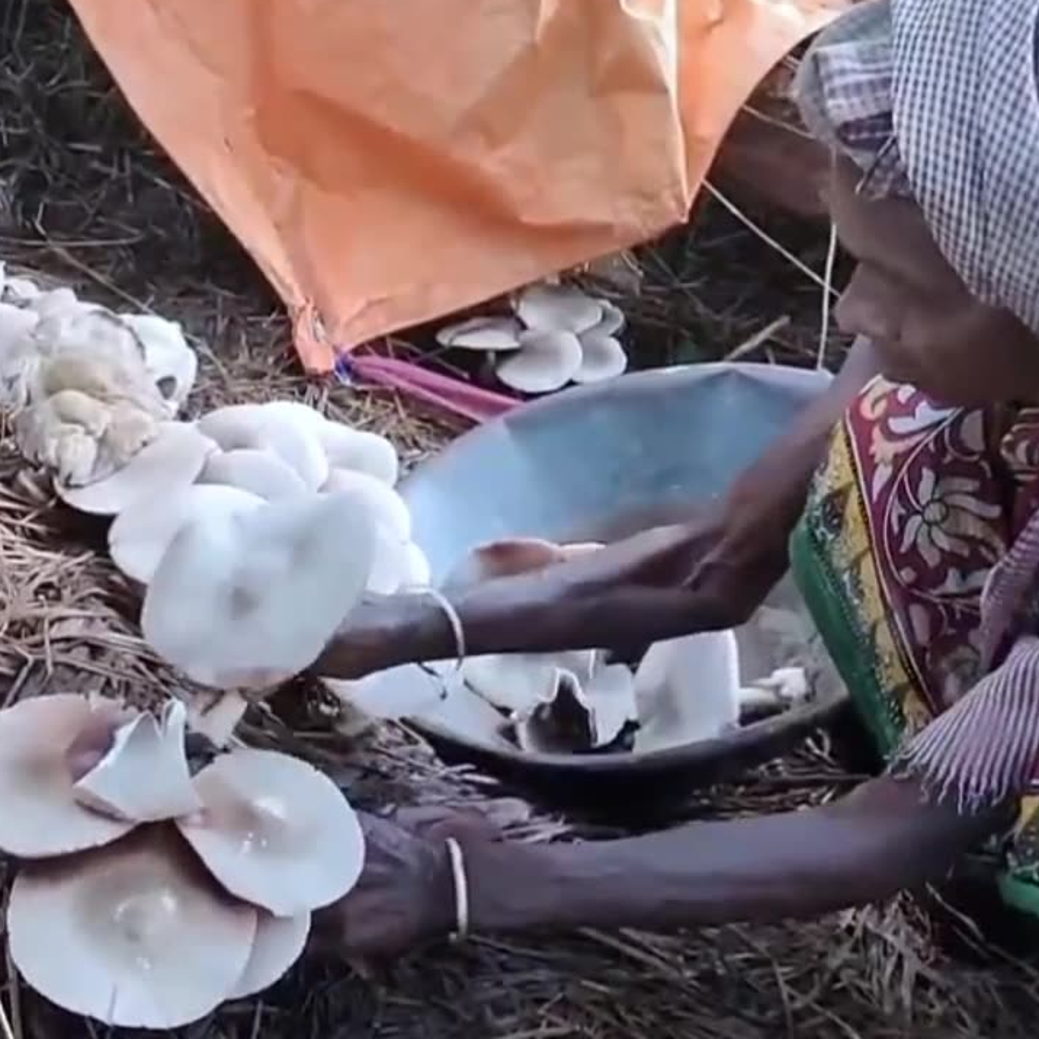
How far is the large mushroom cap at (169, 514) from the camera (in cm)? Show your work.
Edges: (119, 570), (238, 487)
Real size ≈ 12.4 cm
Apparent size = √((238 − 119)² + (570 − 487)²) = 145 px
Focal length ≈ 2190 px
Distance = focal length × real size ÷ apparent size = 2190 × 12.4 ÷ 145 = 187.3 cm
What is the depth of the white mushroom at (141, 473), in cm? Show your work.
Edges: (80, 511), (201, 432)
Real size ≈ 12.9 cm
Apparent size = √((201 − 80)² + (511 − 432)²) = 145 px
Distance = focal length × real size ÷ apparent size = 2190 × 12.9 ÷ 145 = 194.8 cm
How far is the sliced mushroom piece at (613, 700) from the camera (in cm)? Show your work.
Edges: (602, 664), (610, 743)
Real size ≈ 7.4 cm
Apparent size = √((610 − 602)² + (743 − 664)²) = 79 px
Distance = focal length × real size ÷ apparent size = 2190 × 7.4 ÷ 79 = 205.1 cm
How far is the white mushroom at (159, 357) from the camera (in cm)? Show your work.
Edges: (128, 313), (179, 410)
Real size ≈ 11.0 cm
Apparent size = √((179 − 128)² + (410 − 313)²) = 110 px
Distance = focal length × real size ÷ apparent size = 2190 × 11.0 ÷ 110 = 219.0 cm
